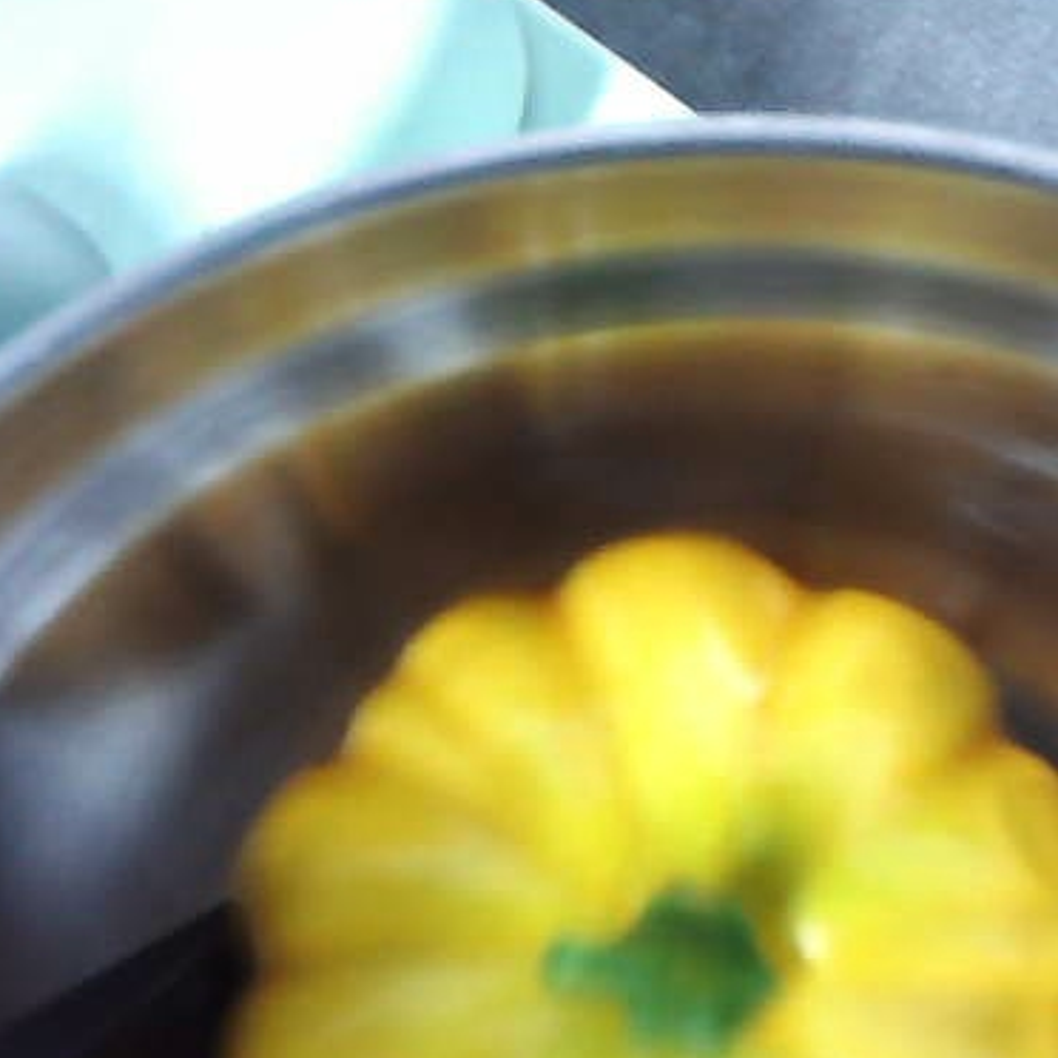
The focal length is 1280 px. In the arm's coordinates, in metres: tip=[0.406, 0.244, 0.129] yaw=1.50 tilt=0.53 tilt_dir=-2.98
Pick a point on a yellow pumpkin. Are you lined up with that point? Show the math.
Yellow pumpkin: at (681, 939)
Spot straight below the gripper: (684, 943)
Gap right in the picture ≈ 0.004 m
Gap up in the picture ≈ 0.003 m
Picture right, in the arm's axes = (cos(yaw), sin(yaw)) = (cos(1.50), sin(1.50)) = (0.071, 0.997)
Picture up, in the arm's axes = (-sin(yaw), cos(yaw)) = (-0.997, 0.071)
Move = gap right × picture right + gap up × picture up = 0.004 × (0.071, 0.997) + 0.003 × (-0.997, 0.071) = (-0.003, 0.004) m
New position = tip + move = (0.406, 0.244) + (-0.003, 0.004) = (0.403, 0.248) m
Length of the move = √((-0.003)² + 0.004²) = 0.005 m
Lined up (within 0.02 m)? 0.005 < 0.02, so yes
